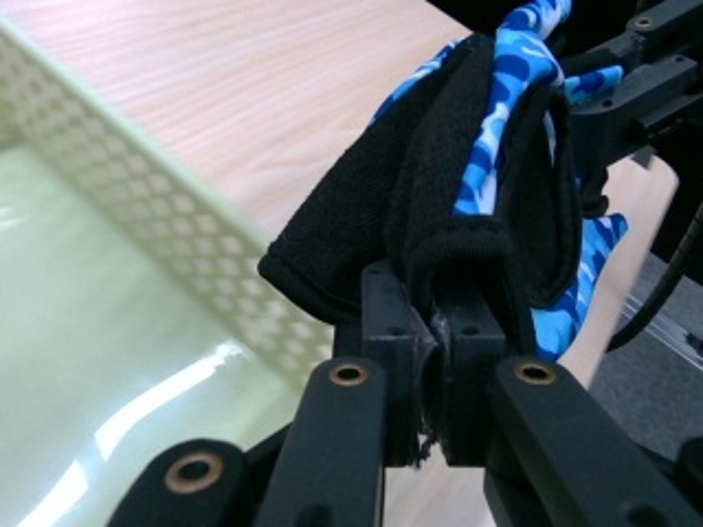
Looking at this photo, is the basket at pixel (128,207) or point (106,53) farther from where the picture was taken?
point (106,53)
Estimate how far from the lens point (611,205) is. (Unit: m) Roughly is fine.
0.42 m
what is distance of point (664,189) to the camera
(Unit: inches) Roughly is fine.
18 in
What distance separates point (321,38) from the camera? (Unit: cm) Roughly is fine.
46 cm
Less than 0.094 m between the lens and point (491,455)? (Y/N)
Y
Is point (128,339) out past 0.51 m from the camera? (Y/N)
N
